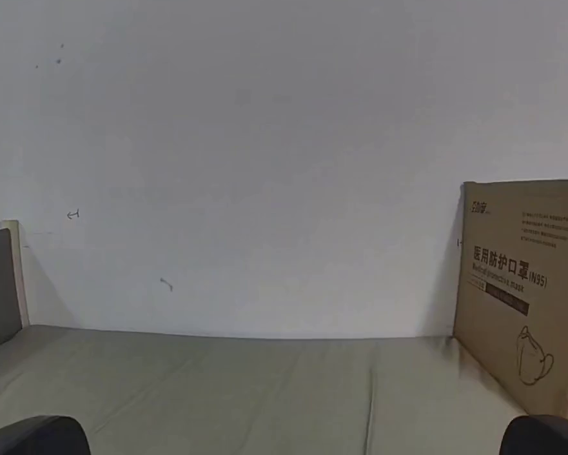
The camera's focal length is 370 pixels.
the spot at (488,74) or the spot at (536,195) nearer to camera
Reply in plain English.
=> The spot at (536,195), it seems.
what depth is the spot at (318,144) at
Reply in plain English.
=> Around 105.8 cm.
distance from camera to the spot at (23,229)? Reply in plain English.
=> Roughly 110.8 cm.
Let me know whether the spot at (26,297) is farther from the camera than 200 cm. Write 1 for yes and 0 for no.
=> 0
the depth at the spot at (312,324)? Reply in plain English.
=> The spot at (312,324) sits about 110.2 cm away.
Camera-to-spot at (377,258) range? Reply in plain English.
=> Maybe 108.3 cm.
